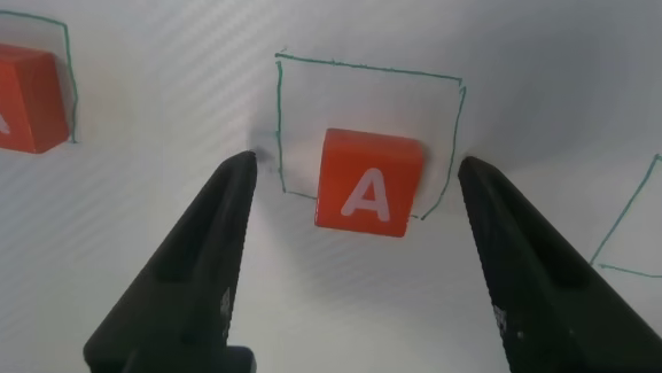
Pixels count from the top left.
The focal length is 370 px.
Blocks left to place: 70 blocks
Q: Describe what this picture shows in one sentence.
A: An orange-red block marked with a white letter A sits between two dark gripper fingers on a pale surface with green hand-drawn outlines.
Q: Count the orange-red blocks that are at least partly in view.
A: There are two orange-red blocks in view.
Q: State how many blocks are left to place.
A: There are 70 blocks left to place.
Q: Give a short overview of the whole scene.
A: Two dark gripper fingers reach in from the bottom of the view, on either side of an orange-red block with a white letter on it. The block rests on a pale surface, partly inside a green hand-drawn outline. Another block of a similar colour is cut off at the left edge, and part of another green outline shows at the right.
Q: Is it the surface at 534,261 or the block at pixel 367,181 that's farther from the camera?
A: That would be the block at pixel 367,181.
